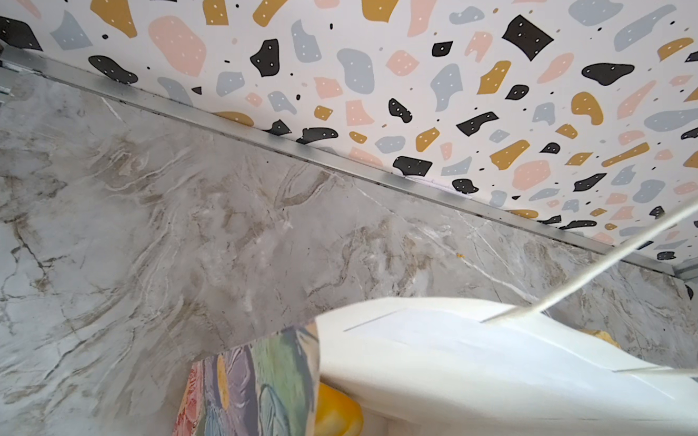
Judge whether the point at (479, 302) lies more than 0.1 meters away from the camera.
Yes
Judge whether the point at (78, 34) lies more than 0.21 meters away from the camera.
Yes
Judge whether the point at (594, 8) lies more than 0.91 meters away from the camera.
No
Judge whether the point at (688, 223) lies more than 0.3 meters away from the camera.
Yes
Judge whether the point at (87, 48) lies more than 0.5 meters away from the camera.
No
